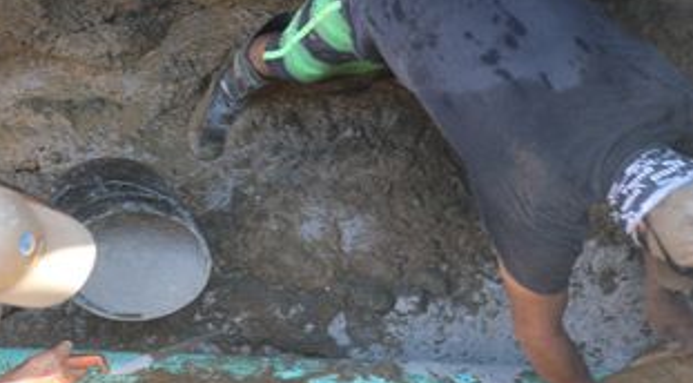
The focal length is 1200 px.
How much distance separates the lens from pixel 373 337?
12.0ft

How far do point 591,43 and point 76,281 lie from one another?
1.30 meters

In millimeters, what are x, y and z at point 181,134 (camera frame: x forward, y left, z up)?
(3788, 526, 181)

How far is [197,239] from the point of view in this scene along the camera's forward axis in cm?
348

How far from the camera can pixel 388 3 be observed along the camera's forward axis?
298 centimetres

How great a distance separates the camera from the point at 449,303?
3678mm

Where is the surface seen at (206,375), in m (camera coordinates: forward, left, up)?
(3.21, 0.38, -0.50)

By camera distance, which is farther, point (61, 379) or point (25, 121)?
point (25, 121)

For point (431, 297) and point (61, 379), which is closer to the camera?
point (61, 379)

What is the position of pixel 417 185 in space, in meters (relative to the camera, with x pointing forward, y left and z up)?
(3.74, -0.22, 0.02)

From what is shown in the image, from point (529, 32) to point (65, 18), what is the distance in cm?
152

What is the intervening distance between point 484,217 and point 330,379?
27.2 inches

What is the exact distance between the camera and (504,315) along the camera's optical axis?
3.67 meters

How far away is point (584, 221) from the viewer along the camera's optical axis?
8.96 feet

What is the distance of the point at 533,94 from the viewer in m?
2.74

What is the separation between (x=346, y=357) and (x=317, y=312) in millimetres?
163

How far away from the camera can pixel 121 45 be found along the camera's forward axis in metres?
3.69

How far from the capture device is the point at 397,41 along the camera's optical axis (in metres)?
2.97

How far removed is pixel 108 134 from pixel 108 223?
0.43 m

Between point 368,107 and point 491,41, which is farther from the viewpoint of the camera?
point 368,107

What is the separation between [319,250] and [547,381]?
887 mm
